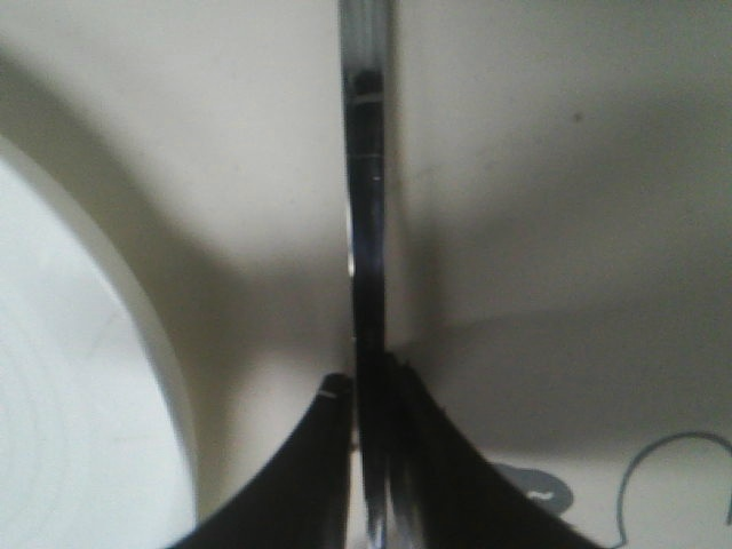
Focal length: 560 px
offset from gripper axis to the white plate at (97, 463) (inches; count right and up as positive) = [-2.7, -1.0]
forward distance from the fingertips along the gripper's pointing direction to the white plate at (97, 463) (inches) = 0.6
